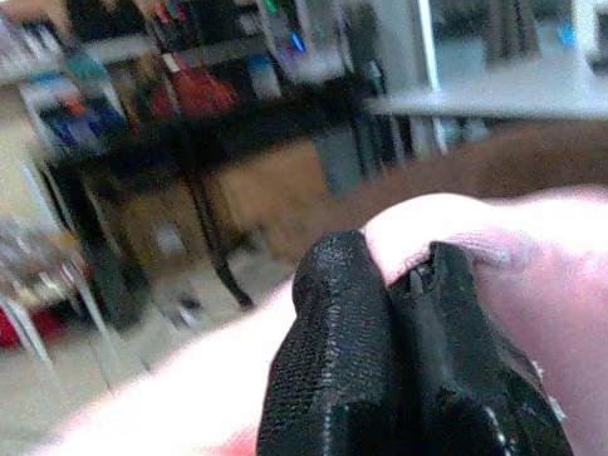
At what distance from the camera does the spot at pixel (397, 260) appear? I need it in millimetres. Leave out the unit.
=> 83
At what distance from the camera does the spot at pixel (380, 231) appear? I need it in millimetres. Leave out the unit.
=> 87
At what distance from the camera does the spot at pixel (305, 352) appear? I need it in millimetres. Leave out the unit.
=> 65
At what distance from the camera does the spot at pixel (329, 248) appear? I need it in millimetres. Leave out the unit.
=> 83
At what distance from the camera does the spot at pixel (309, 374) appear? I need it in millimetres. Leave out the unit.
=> 61
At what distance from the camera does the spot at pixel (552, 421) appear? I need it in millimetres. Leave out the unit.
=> 59
